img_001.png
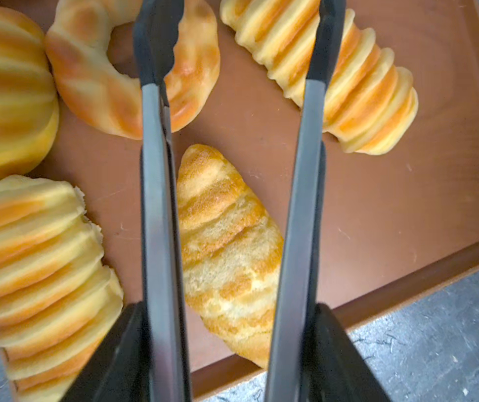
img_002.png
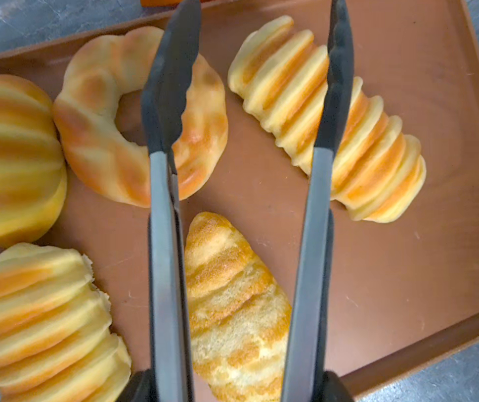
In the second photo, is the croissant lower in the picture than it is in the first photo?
yes
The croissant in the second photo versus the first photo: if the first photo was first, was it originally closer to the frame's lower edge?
no
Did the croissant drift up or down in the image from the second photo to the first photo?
up
